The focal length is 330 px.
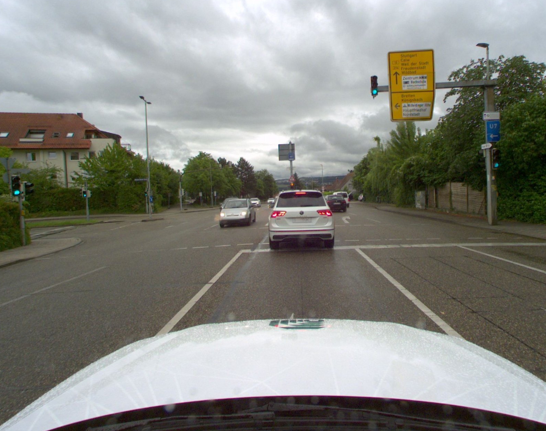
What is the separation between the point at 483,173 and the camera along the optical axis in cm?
1648

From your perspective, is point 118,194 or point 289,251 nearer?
point 289,251

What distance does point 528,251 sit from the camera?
315 inches

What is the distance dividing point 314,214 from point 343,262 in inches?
66.8

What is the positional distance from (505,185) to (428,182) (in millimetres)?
7785

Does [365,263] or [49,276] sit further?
[49,276]

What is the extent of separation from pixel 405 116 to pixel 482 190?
739 cm

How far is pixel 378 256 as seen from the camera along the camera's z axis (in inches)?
312

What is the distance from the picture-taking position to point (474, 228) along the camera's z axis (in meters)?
13.4

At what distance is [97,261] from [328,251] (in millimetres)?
6164

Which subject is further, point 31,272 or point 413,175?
point 413,175

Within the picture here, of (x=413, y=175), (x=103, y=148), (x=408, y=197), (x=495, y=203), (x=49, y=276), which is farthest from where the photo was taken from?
(x=103, y=148)

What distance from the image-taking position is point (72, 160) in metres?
46.6

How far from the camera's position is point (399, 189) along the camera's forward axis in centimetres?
3070

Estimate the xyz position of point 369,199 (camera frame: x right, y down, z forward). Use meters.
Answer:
(14.87, -2.41, 50.29)

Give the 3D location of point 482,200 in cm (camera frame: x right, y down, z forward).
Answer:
(1152, -83, 1762)

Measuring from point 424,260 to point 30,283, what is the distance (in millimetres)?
8240

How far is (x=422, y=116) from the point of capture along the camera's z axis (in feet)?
45.8

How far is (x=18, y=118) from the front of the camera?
160 feet

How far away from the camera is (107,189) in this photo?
40.7 m

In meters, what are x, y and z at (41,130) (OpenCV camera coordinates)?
(-31.78, -11.78, 47.56)

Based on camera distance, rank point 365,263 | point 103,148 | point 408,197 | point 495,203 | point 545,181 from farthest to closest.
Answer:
1. point 103,148
2. point 408,197
3. point 495,203
4. point 545,181
5. point 365,263

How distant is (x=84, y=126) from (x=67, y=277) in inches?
1956
